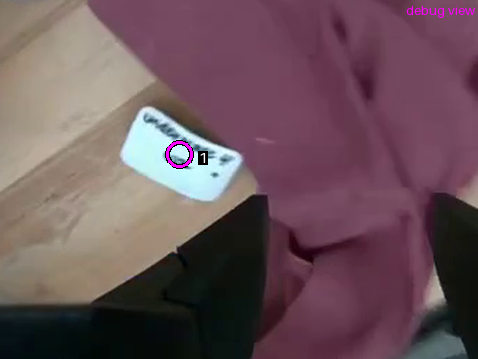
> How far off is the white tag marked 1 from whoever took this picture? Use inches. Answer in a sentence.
The camera is 8.0 inches from the white tag marked 1.
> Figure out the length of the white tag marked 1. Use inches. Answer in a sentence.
I'd put the white tag marked 1 at 2.0 inches.
